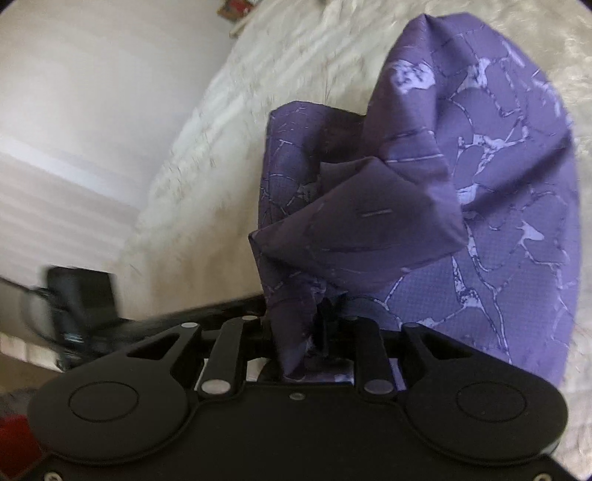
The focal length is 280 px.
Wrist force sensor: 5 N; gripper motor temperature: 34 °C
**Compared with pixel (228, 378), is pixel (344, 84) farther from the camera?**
yes

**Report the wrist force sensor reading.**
The wrist force sensor reads 5 N.

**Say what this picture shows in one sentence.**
A wrist-camera view shows a black gripper at a bunched purple fabric with a pale, crackle-like pattern, lying on a cream textured covering.

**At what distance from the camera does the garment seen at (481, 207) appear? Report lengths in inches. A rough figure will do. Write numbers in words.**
five inches

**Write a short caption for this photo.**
A black gripper holds a crumpled purple patterned cloth over a pale surface.

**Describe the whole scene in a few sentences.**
A folded and rumpled purple cloth with light branching markings lies on a cream, textured covering. The black gripper reaches in from the bottom, with its jaws at the fabric. A pale wall or panel is at the upper left, and a blurry dark device and a bit of red are at the left side.

